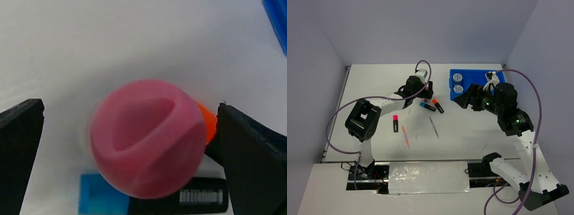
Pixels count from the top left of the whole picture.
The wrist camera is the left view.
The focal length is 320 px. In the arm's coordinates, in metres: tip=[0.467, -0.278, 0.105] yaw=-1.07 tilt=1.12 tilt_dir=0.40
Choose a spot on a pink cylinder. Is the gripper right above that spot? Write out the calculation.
Pink cylinder: pixel (145, 150)
Going straight down, the gripper lands at: (127, 111)
Error right in the picture ≈ -0.002 m
Error up in the picture ≈ -0.017 m
Picture right, in the arm's axes = (cos(yaw), sin(yaw)) = (cos(-1.07), sin(-1.07)) = (0.480, -0.877)
Picture up, in the arm's axes = (-sin(yaw), cos(yaw)) = (0.877, 0.480)
Move = error right × picture right + error up × picture up = -0.002 × (0.480, -0.877) + (-0.017) × (0.877, 0.480) = (-0.016, -0.006) m
Goal = tip + move = (0.467, -0.278) + (-0.016, -0.006) = (0.451, -0.284) m
Distance to move = √((-0.016)² + (-0.006)²) = 0.017 m
Lined up (within 0.02 m)? 0.017 < 0.02, so yes
